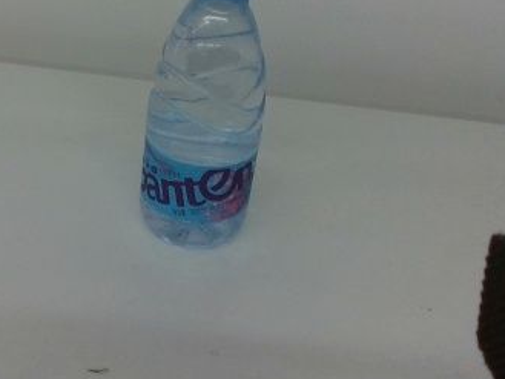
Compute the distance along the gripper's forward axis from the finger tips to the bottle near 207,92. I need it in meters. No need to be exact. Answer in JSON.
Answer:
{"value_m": 0.23}
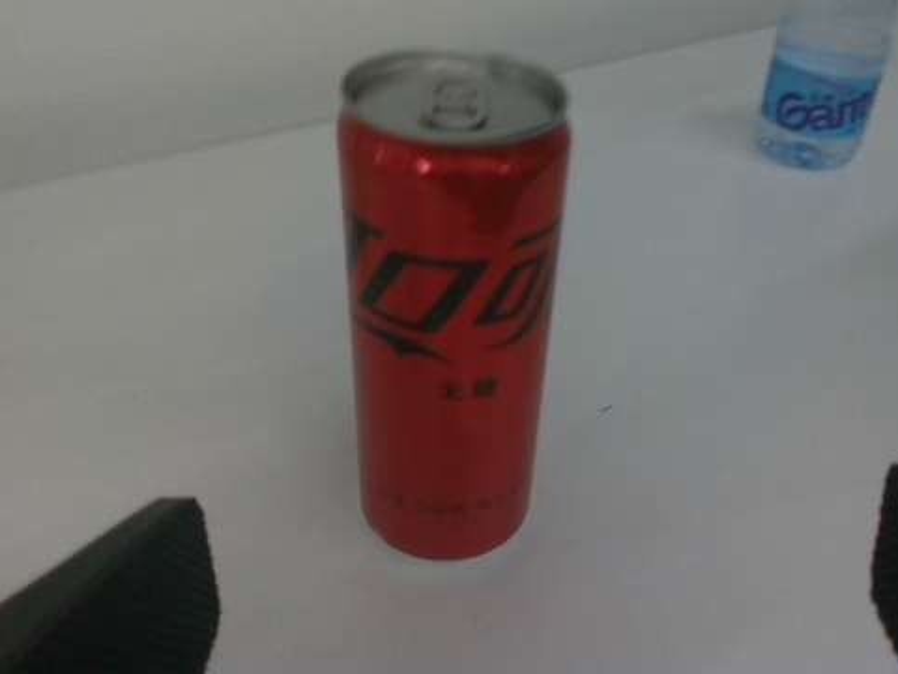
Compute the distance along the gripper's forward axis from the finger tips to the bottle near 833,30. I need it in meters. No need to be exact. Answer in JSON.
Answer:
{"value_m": 0.40}
